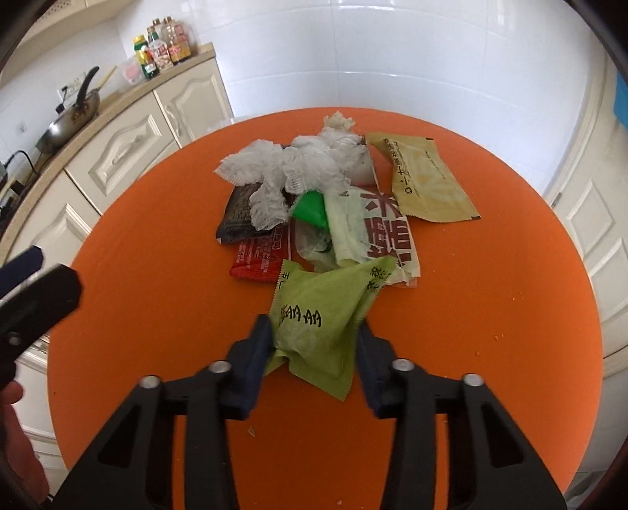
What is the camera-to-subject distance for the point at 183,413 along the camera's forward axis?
2.44 inches

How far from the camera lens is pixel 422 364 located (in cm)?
11.1

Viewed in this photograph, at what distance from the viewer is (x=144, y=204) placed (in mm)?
226

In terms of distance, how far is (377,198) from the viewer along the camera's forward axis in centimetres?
15.6

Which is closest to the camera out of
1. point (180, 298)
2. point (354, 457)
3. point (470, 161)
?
point (354, 457)

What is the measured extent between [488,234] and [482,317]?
0.072 meters

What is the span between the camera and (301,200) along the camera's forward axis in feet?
0.475

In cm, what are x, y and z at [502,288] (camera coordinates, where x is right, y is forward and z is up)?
(13.3, 12.5, -2.1)

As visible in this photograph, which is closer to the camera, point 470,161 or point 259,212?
point 259,212

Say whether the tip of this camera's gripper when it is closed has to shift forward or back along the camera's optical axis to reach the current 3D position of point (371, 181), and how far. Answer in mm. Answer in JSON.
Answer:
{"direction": "forward", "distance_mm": 49}

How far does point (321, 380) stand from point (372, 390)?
0.129 ft

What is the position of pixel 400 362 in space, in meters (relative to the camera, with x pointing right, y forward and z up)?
(0.033, 0.076, -0.037)

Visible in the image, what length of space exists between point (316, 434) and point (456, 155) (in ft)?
0.900

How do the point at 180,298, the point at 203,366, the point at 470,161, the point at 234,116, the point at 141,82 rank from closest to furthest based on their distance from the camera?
1. the point at 203,366
2. the point at 180,298
3. the point at 470,161
4. the point at 141,82
5. the point at 234,116

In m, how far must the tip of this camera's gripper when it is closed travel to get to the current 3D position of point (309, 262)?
0.036

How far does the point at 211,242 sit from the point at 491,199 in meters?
0.244

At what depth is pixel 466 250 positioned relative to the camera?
145 millimetres

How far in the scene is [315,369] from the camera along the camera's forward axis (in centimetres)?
10.3

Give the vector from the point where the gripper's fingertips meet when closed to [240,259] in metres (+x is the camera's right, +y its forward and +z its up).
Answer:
(-0.046, 0.027, 0.036)

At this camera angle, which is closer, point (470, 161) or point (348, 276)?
point (348, 276)

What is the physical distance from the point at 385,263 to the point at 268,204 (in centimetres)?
7.9

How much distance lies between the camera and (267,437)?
0.100 m

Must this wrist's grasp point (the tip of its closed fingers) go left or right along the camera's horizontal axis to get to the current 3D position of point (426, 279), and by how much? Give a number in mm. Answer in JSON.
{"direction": "right", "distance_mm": 73}

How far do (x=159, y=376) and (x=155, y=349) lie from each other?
20mm

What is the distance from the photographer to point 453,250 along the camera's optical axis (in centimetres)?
14.7

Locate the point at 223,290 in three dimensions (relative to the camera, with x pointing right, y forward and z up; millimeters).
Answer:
(-56, 152, -22)
